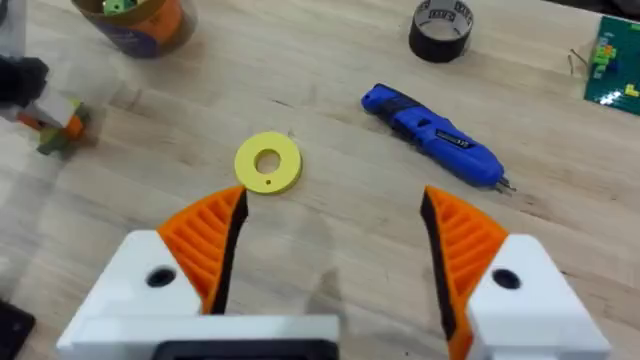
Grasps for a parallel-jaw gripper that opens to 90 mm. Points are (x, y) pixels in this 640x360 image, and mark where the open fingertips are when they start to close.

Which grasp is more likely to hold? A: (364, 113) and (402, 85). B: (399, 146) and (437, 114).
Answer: B

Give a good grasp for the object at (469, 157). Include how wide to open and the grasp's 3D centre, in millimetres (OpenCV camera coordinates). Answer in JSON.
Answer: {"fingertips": [[414, 161], [456, 122]], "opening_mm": 84, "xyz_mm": [151, -45, 495]}

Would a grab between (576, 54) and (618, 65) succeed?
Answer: Yes

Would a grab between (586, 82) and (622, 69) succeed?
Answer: No

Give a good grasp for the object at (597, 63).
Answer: [[579, 55], [614, 68]]

